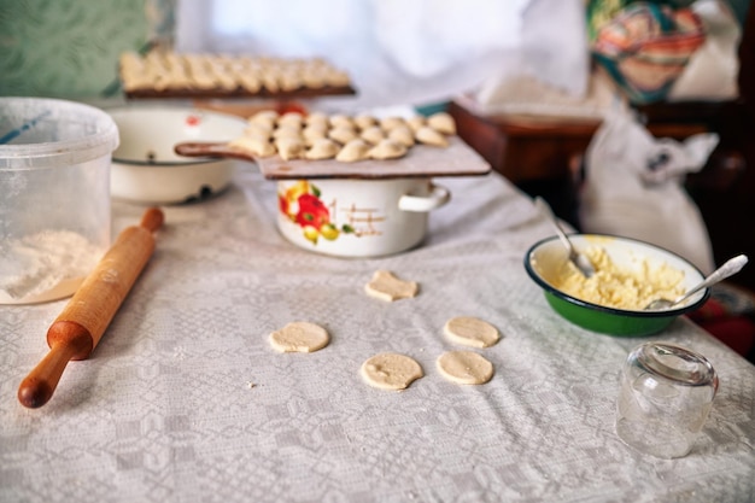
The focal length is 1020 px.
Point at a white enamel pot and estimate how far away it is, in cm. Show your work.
Position in the image: (357, 214)
Edges: (277, 217), (448, 200)
Apparent span = √((448 - 277)² + (217 - 200)²) = 172 px
Physical span ≈ 21.0 cm
Distance from the camera = focal length × physical span / apparent span = 1020 × 21.0 / 172 = 124.5 cm
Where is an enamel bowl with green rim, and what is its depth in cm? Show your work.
Position in the image: (621, 258)
Edges: (525, 268), (703, 302)
Apparent span = √((703 - 525)² + (302 - 268)²) = 181 px
Physical span ≈ 20.8 cm
Distance from the camera = focal length × physical span / apparent span = 1020 × 20.8 / 181 = 117.2 cm
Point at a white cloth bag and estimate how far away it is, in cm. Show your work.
Position in the image: (645, 187)
Edges: (597, 130), (713, 268)
Apparent span = √((713 - 597)² + (268 - 130)²) = 180 px
Physical span ≈ 32.5 cm
Distance from the camera = focal length × physical span / apparent span = 1020 × 32.5 / 180 = 184.2 cm
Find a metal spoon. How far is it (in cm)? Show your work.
Position in the image: (703, 284)
Edges: (645, 310), (747, 258)
Apparent span = √((747 - 645)² + (310 - 258)²) = 114 px
Physical span ≈ 12.1 cm
Distance from the camera = focal length × physical span / apparent span = 1020 × 12.1 / 114 = 108.3 cm
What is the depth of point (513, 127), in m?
1.90
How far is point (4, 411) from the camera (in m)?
0.95
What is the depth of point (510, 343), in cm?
111.5
